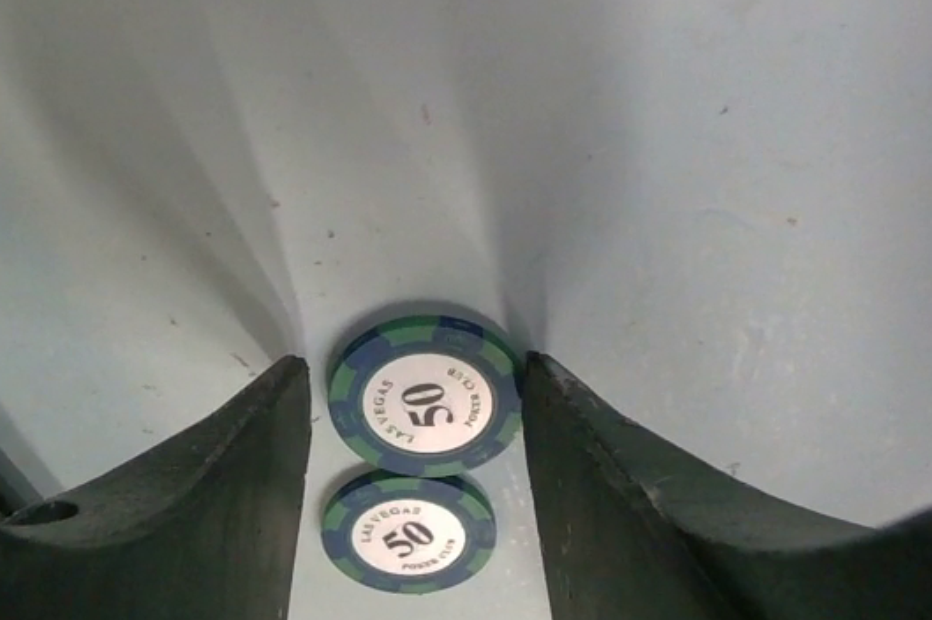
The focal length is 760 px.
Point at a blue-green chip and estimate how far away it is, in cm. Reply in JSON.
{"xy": [407, 527], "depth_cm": 17.2}
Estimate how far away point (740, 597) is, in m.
0.05
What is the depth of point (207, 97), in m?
0.12
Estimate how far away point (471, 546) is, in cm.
17.5
